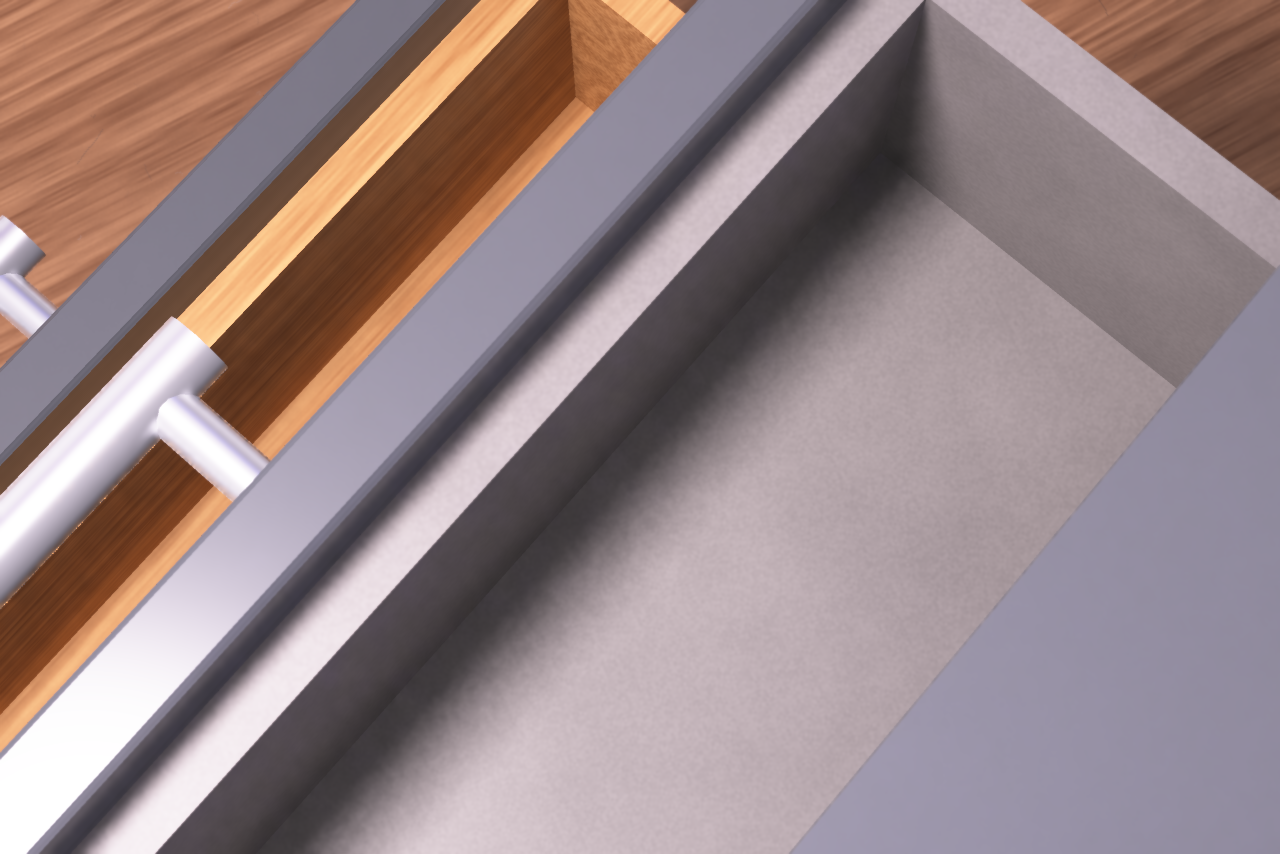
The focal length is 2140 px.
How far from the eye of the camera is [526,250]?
0.894 ft

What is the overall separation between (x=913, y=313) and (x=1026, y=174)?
36 millimetres

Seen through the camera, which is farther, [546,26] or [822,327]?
[546,26]

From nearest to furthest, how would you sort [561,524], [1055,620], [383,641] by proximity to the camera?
[1055,620] < [383,641] < [561,524]

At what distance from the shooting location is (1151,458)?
254mm

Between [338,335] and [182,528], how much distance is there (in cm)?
5.0

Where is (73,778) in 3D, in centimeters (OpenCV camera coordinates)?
(-6.8, 4.2, 25.7)

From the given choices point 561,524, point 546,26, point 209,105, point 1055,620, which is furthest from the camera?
point 209,105

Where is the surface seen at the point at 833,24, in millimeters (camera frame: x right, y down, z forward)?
(27, -55, 294)

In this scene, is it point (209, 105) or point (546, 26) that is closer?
point (546, 26)

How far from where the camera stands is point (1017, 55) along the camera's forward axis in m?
0.29

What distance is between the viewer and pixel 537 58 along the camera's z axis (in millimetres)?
413

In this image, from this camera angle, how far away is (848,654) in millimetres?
334

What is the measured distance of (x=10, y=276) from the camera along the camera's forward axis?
40.0 centimetres

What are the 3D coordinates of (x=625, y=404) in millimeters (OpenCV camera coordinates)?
(-2, -3, 321)

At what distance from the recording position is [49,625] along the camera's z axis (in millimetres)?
408

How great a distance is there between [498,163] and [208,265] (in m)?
0.09

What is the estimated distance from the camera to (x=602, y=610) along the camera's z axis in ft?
1.10

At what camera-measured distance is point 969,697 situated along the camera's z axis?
0.25 meters

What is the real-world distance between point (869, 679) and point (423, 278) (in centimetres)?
15.2
